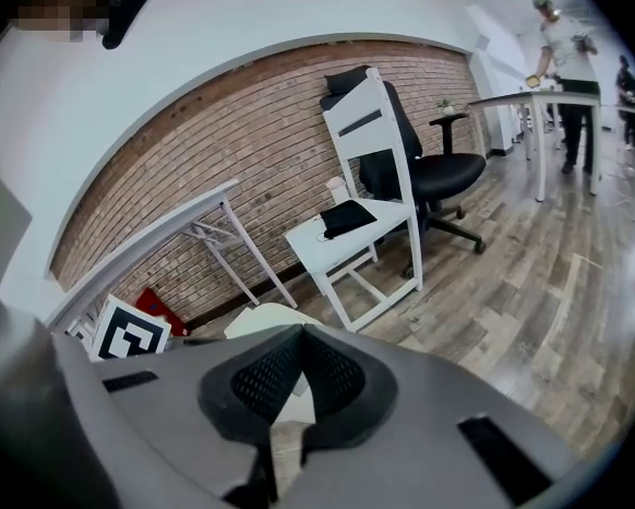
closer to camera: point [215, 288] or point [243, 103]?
Point [243, 103].
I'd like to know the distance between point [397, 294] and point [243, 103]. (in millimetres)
Around 1277 millimeters.
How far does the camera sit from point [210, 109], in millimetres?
Around 628 millimeters.
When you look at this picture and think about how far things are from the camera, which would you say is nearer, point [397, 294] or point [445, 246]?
Point [397, 294].
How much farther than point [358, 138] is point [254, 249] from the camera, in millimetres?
Around 214 millimeters.
